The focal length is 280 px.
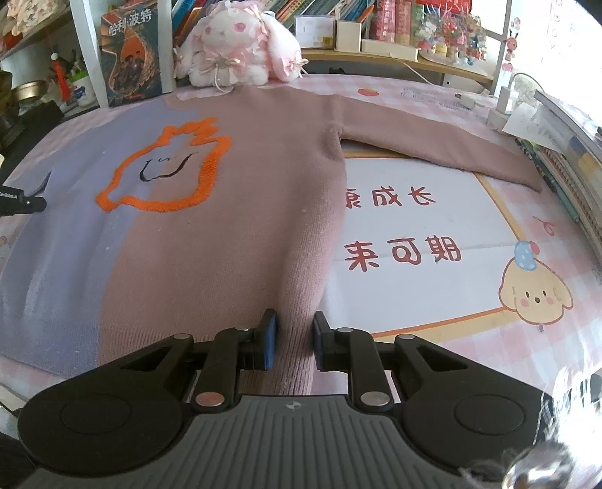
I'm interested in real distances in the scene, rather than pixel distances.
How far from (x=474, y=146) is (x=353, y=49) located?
350 mm

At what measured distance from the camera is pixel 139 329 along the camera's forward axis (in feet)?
0.499

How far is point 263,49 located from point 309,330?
462 millimetres

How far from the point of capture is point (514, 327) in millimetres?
155

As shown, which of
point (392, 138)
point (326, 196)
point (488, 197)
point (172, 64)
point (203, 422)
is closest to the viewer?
point (203, 422)

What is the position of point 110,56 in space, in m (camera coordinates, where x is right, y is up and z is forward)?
(-0.382, 0.410, 0.393)

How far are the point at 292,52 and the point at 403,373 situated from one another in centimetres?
50.7

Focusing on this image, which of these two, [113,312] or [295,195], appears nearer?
[113,312]

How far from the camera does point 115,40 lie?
0.369 metres

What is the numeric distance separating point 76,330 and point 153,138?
0.264 meters

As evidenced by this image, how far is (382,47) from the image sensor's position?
45.8 centimetres

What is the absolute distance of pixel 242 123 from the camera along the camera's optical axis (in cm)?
32.5

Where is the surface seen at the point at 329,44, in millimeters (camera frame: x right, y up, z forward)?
(82, 445, 486)

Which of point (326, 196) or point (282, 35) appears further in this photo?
point (282, 35)

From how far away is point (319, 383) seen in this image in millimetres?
130

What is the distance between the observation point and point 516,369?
5.34 inches

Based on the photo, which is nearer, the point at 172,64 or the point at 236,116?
the point at 236,116

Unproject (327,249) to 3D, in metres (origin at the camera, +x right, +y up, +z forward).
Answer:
(0.024, 0.001, 0.186)

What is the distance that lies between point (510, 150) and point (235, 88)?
0.449 m

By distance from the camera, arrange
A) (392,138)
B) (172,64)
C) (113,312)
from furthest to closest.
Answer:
(172,64)
(392,138)
(113,312)

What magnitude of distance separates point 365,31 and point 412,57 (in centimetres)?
11.7

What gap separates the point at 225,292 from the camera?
17.8cm

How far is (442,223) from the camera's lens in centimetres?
22.0
